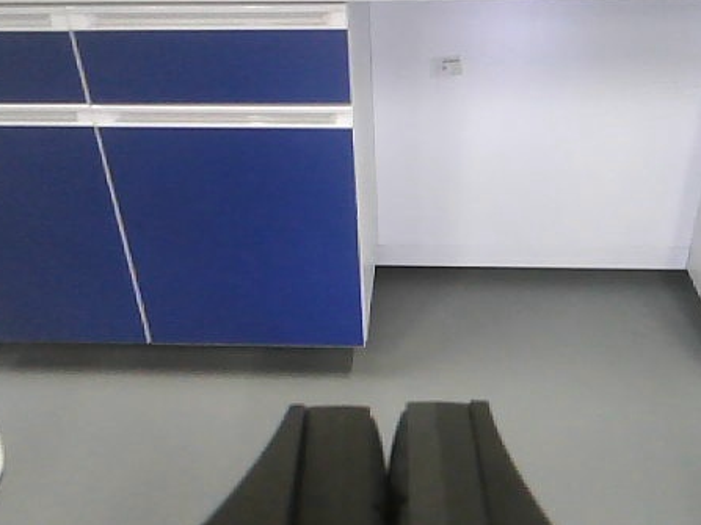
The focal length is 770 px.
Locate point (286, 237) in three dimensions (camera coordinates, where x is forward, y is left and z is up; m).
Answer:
(1.268, 0.104, 0.040)

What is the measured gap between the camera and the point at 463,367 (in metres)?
1.444

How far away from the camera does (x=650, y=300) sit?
157.8 centimetres

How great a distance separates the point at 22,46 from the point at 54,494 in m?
0.685

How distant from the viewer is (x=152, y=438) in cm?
134.2

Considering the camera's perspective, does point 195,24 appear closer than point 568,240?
Yes

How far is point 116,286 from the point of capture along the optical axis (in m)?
1.359

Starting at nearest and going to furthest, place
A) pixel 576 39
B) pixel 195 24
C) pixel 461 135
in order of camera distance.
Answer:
pixel 195 24 < pixel 576 39 < pixel 461 135

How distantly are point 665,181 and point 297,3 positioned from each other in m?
0.853

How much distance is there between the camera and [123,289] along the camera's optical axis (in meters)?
1.361

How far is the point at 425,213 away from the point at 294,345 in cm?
42.2

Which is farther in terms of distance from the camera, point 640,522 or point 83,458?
point 83,458

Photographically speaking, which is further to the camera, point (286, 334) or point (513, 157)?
point (513, 157)

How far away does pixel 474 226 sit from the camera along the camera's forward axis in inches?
63.56

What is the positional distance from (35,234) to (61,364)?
32.1 centimetres

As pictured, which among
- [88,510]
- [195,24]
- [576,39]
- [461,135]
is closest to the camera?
[195,24]

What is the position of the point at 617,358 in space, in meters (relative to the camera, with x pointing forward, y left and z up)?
(1.436, -0.500, -0.180)

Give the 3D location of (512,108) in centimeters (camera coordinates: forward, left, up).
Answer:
(146.5, -30.8, 29.3)

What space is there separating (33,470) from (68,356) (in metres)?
0.290

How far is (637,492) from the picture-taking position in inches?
46.47

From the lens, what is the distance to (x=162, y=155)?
1.209 metres

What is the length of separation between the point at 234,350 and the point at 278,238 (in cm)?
34.2

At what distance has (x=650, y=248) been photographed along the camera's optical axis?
159.9cm
